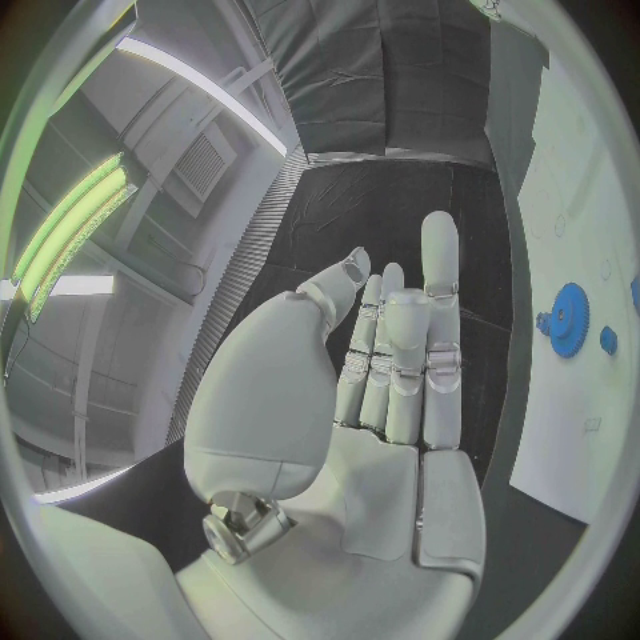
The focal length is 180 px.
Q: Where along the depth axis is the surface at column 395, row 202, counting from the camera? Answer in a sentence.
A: The surface at column 395, row 202 sits about 0.87 m away.
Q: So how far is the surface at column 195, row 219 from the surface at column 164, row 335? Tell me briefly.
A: Roughly 0.98 m.
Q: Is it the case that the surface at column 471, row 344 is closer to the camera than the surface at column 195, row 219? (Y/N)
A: Y
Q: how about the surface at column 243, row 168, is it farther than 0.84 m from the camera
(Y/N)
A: Y
